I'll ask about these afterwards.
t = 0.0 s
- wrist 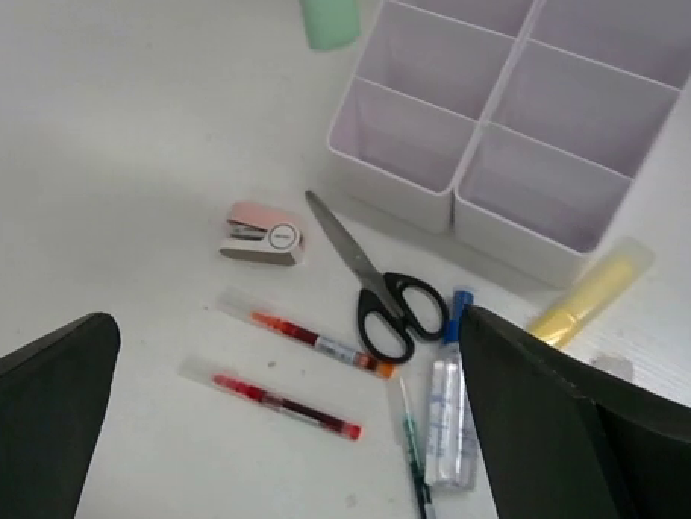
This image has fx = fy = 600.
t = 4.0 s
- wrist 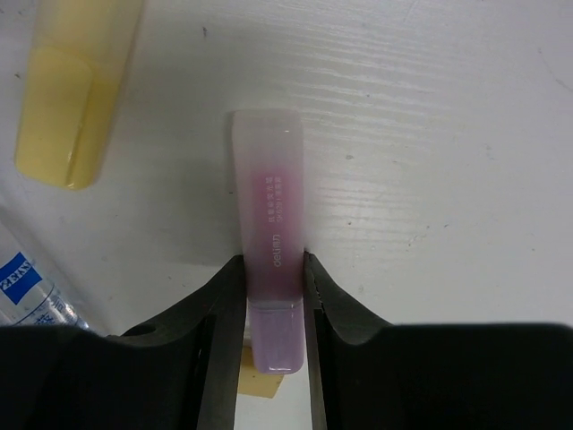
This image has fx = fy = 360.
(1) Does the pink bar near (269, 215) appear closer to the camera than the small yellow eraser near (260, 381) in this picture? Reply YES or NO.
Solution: YES
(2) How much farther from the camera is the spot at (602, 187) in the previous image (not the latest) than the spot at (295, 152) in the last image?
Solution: 249 millimeters
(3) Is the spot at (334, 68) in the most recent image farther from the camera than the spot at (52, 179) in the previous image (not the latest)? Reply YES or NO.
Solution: NO
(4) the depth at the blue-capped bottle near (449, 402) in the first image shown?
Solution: around 404 millimeters
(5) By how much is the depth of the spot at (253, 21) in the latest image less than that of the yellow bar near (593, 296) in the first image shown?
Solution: 309 millimeters
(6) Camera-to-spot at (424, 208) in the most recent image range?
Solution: around 148 millimeters
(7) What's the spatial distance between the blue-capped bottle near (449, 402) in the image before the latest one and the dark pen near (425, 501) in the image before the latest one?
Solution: around 64 millimeters
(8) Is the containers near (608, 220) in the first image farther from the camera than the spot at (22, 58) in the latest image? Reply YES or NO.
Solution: YES
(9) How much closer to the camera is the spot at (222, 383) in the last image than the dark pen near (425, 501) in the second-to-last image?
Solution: 300 millimeters
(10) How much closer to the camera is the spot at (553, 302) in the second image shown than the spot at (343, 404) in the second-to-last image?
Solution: 237 millimeters
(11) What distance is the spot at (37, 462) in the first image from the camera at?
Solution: around 104 millimeters
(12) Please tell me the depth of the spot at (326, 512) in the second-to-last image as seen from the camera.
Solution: around 399 millimeters
